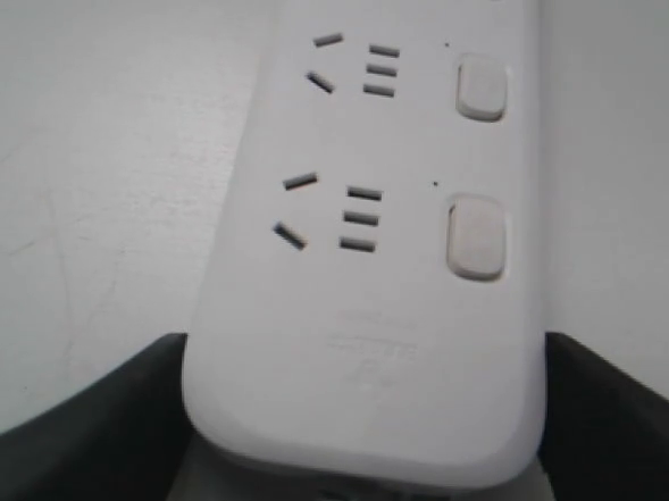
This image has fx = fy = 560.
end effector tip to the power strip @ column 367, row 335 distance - 0.02 meters
